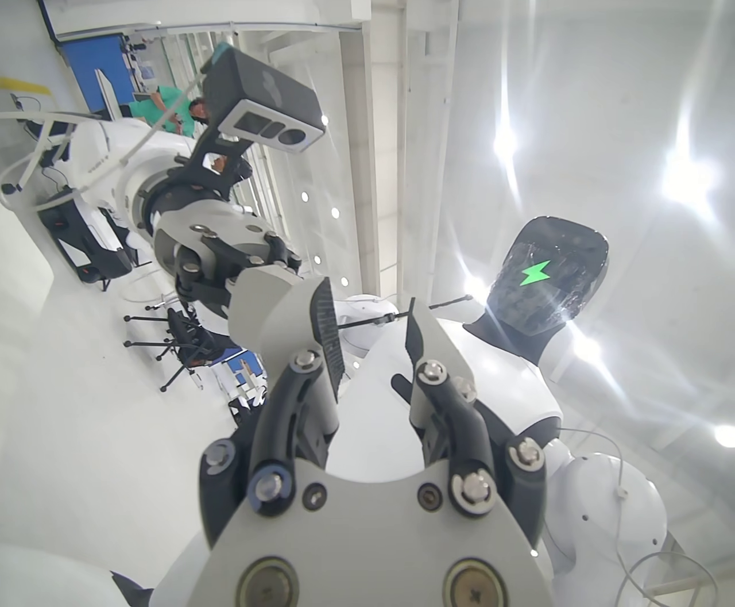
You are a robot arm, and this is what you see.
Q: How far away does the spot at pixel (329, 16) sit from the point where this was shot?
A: 3.27 metres.
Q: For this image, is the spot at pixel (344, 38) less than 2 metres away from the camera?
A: No.
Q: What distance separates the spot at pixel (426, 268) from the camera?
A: 5.20 metres.
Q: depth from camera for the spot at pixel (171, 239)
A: 0.17 metres.
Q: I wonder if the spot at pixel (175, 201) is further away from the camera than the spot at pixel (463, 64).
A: No.
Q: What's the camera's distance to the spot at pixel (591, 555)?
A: 0.26 metres.
